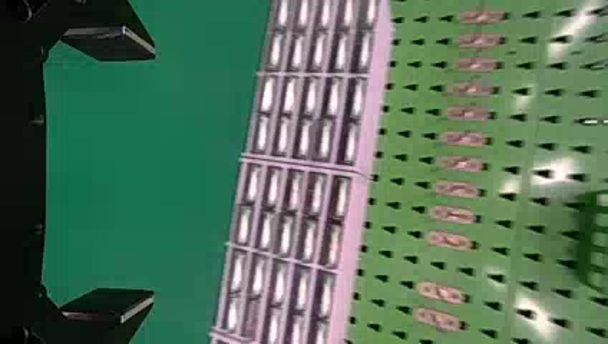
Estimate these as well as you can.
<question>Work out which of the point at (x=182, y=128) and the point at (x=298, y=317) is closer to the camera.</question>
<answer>point at (x=182, y=128)</answer>
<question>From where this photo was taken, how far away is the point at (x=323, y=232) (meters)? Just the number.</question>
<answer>0.514</answer>
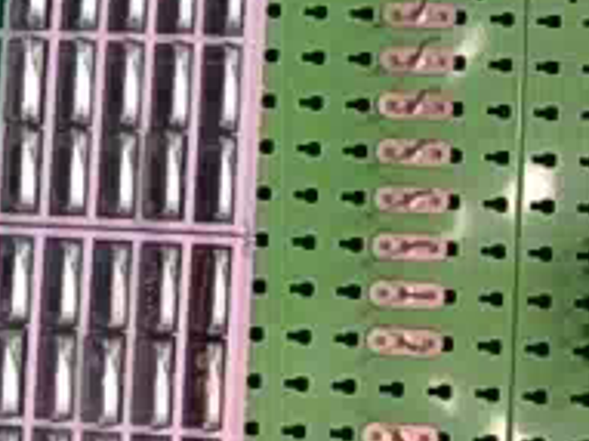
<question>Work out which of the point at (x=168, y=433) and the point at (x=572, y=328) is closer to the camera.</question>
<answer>point at (x=168, y=433)</answer>
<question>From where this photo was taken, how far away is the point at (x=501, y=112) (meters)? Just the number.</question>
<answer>0.723</answer>
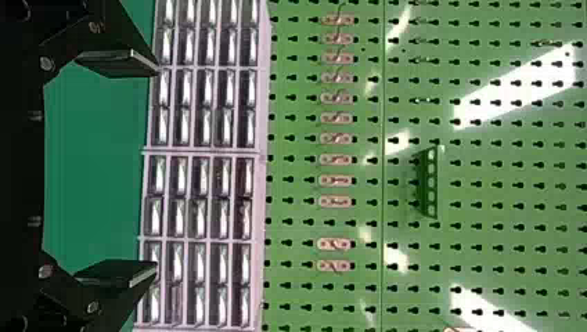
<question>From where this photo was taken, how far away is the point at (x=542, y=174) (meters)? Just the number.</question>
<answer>0.698</answer>
